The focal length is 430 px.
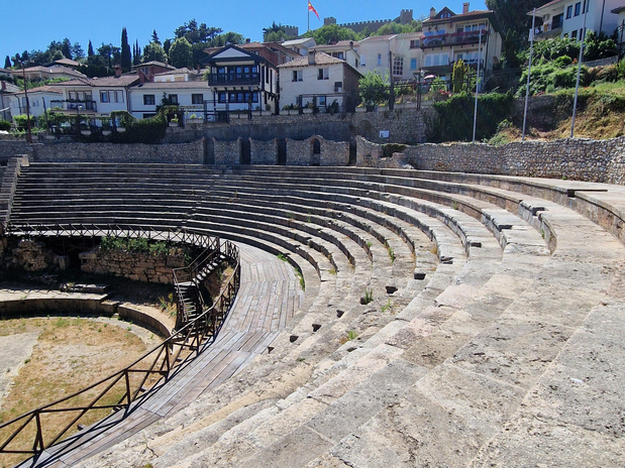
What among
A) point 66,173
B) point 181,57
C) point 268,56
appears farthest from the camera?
point 181,57

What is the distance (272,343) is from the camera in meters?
7.88

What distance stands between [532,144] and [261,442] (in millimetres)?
16615

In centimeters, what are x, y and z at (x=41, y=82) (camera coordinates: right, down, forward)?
(-3893, -2187, 6246)

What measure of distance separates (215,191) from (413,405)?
2098 centimetres

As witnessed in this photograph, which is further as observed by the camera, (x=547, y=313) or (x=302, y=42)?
(x=302, y=42)

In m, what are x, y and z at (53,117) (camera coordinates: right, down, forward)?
(-22.28, -10.02, 37.26)

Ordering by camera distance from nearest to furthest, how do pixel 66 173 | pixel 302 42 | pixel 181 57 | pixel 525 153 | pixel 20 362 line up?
pixel 20 362 → pixel 525 153 → pixel 66 173 → pixel 302 42 → pixel 181 57

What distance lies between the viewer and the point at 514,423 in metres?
2.10

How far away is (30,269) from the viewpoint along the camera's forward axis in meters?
20.9

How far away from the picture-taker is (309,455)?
2.24m

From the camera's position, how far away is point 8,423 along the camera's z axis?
19.6ft

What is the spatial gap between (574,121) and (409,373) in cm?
1926

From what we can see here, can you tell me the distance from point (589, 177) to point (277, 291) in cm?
1071

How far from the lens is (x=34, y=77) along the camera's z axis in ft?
217

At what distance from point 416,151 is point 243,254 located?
1151cm

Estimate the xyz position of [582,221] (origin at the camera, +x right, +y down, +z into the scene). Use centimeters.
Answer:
(450, -21, 709)

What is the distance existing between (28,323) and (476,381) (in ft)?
60.4

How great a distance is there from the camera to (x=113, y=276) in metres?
20.0

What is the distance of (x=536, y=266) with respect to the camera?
5.20m

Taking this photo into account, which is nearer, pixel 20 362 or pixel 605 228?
pixel 605 228

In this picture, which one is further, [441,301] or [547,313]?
[441,301]

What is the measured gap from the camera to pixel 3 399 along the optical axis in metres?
11.1
